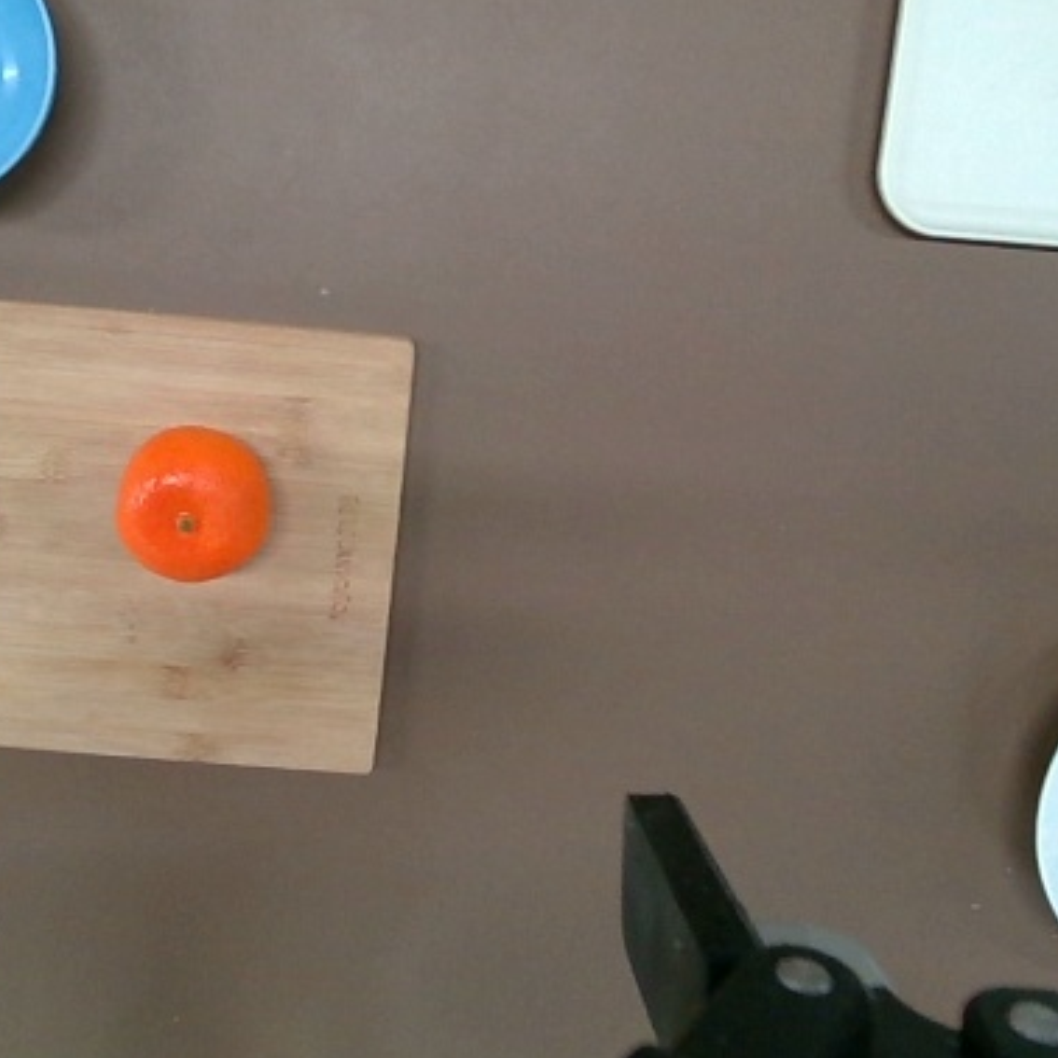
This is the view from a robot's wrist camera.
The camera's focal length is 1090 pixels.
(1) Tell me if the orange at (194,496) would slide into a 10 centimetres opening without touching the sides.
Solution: Yep
